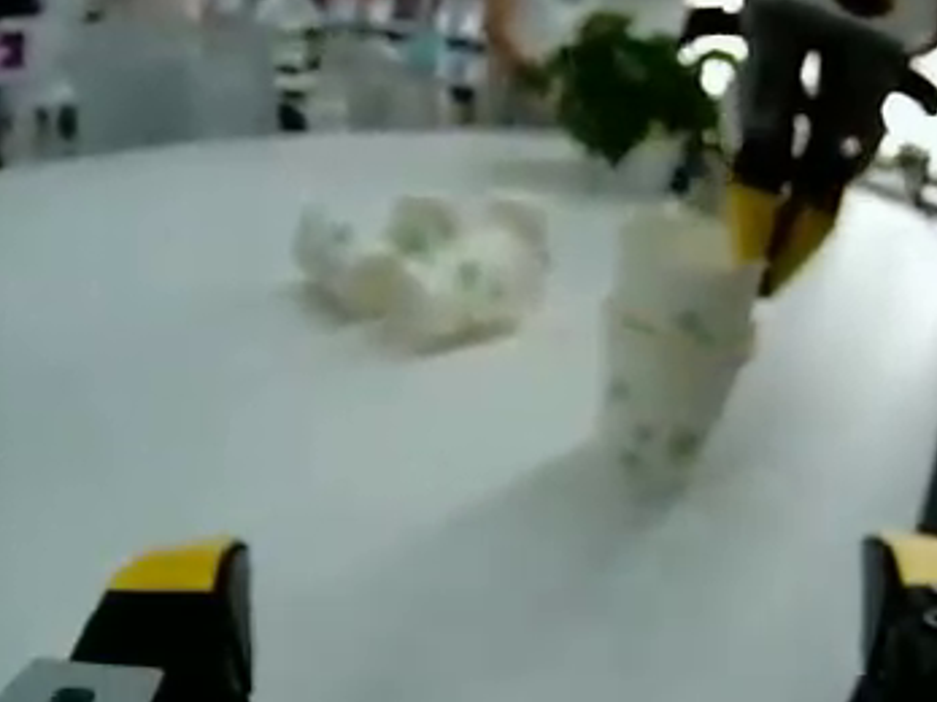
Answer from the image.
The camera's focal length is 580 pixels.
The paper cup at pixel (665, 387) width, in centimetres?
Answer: 5.4 cm
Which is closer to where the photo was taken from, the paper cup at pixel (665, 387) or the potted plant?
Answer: the paper cup
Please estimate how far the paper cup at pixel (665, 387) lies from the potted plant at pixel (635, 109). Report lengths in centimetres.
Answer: 69.5 cm
